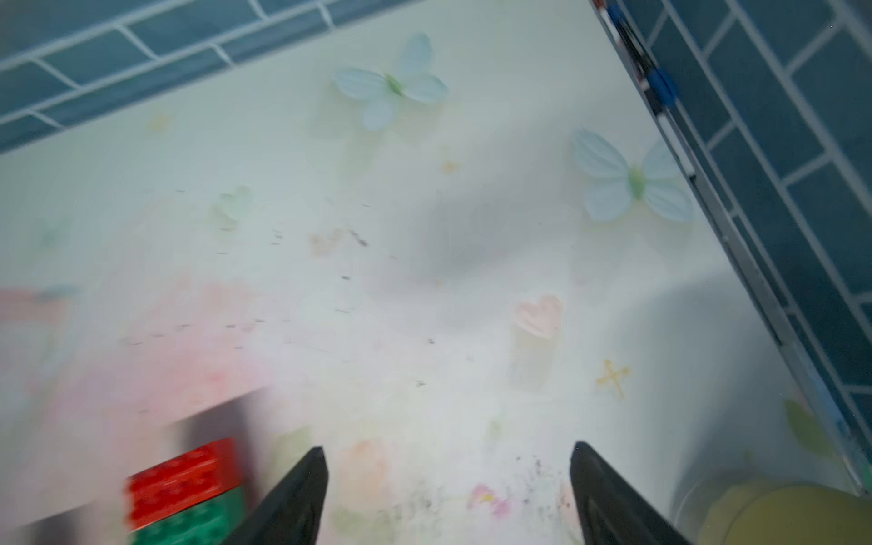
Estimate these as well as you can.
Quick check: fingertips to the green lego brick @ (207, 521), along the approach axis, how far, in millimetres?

Approx. 49 millimetres

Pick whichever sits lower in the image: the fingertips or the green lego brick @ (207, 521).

The green lego brick @ (207, 521)

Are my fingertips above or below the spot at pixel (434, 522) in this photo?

Above

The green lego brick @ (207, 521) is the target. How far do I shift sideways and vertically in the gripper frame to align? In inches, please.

6.0 inches to the left, 5.1 inches down

